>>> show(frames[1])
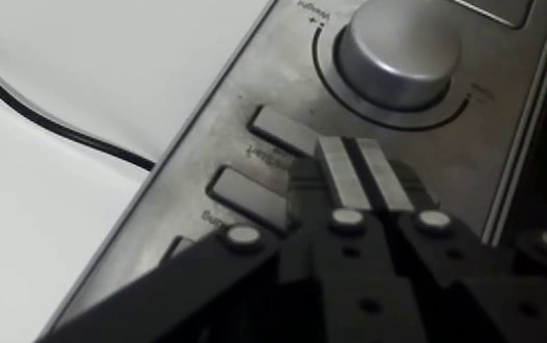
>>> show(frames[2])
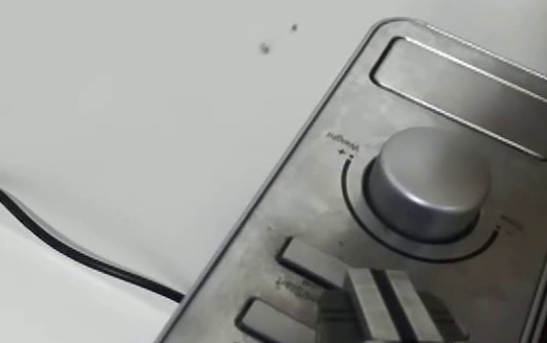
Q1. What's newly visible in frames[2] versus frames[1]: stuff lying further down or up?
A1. Up

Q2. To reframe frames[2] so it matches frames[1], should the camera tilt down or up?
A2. Down

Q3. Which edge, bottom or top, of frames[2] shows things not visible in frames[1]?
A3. Top

